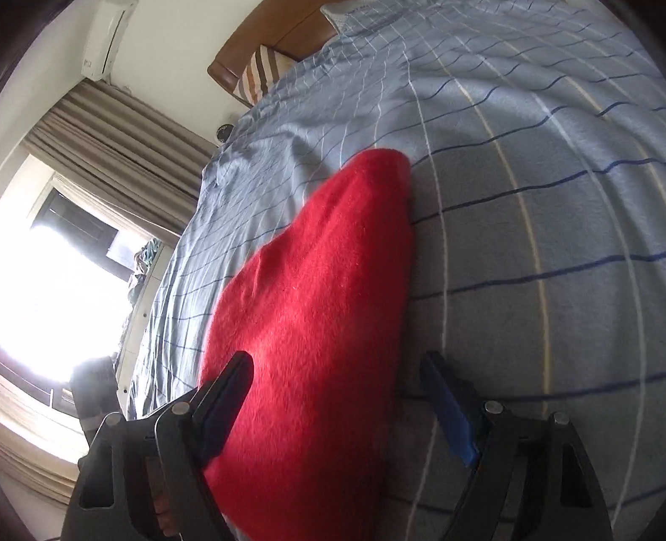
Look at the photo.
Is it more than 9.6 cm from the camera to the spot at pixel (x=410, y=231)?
yep
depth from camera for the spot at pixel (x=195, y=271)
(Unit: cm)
Approximately 46.4 cm.
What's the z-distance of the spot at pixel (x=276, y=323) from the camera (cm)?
About 14.1 cm from the camera.
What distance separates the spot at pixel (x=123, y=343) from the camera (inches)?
About 52.6 in.
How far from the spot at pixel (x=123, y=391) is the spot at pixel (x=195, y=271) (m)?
Around 1.698 m.
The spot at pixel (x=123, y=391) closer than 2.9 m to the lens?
yep
